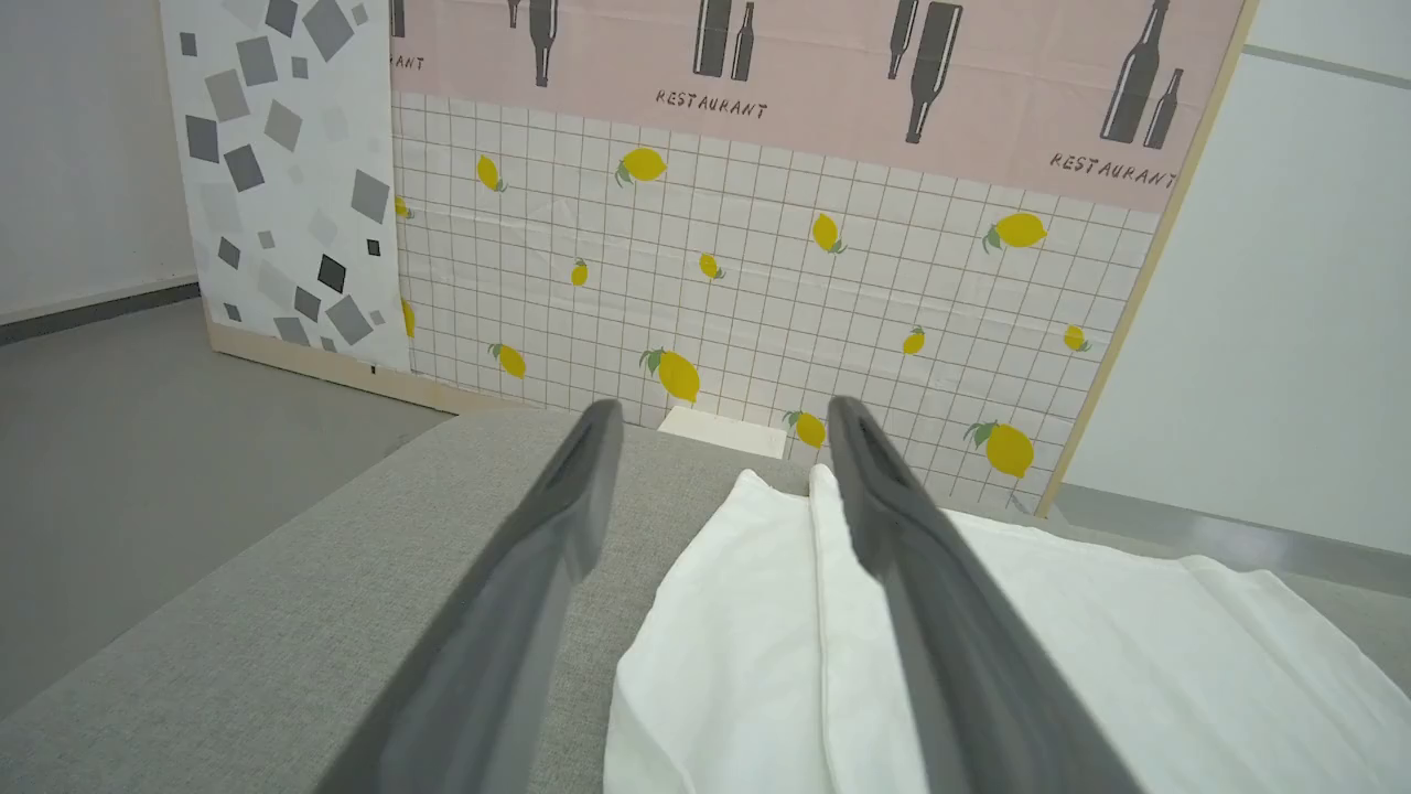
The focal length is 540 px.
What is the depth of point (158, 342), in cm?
135.6
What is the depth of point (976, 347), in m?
0.885
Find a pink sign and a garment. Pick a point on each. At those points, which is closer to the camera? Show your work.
Pink sign: pixel (1036, 95), depth ≈ 74.9 cm
Garment: pixel (1241, 704), depth ≈ 28.2 cm
Compare the depths: 28.2 < 74.9
Closer: garment
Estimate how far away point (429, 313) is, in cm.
110.5
